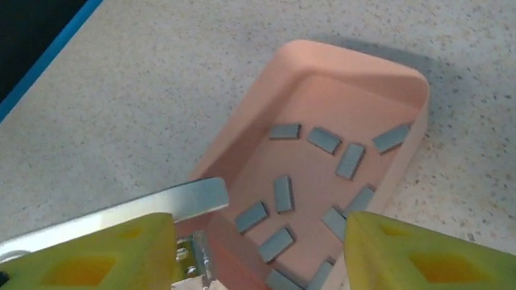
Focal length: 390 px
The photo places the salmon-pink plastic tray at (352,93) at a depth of 32 centimeters.
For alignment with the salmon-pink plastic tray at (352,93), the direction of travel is right.
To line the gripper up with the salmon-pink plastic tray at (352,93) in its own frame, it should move 8 centimeters to the right and 7 centimeters down.
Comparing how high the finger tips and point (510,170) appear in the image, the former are lower.
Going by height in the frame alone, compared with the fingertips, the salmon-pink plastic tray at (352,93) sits higher.
